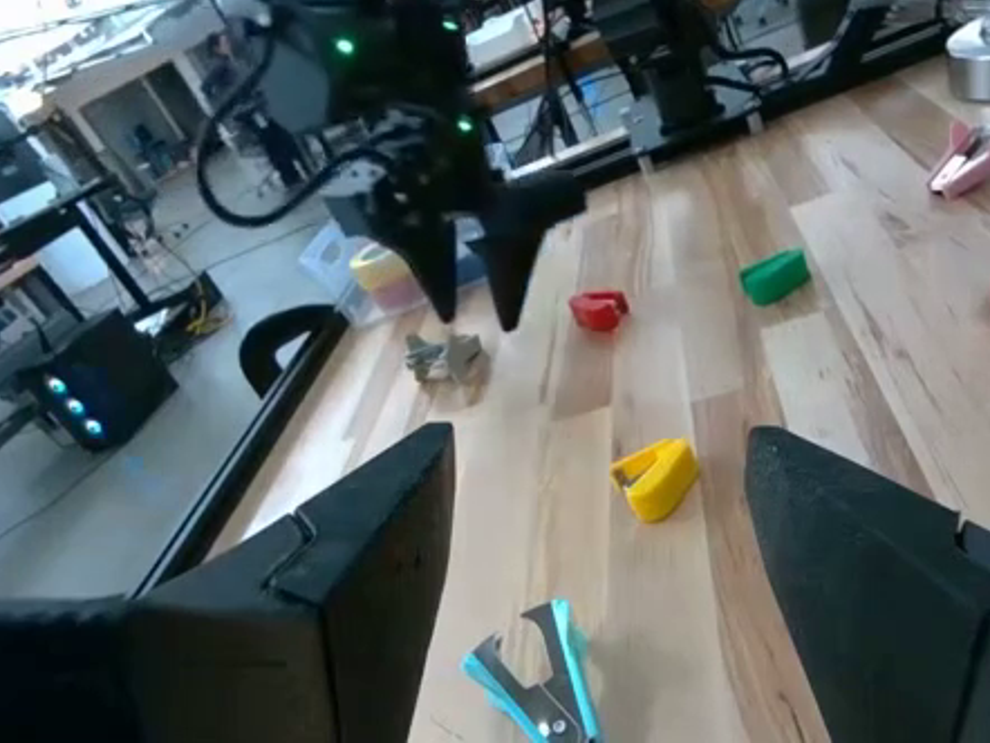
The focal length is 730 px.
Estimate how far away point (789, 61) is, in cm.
73.4
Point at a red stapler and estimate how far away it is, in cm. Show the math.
Location: (596, 309)
Endpoints: (572, 311), (628, 311)
Size in pixels = 628 - 572 = 56 px
Real size ≈ 3.8 cm
Distance = focal length · real size / size in pixels = 730 · 3.8 / 56 = 49.5 cm
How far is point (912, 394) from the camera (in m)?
0.322
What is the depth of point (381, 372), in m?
0.586
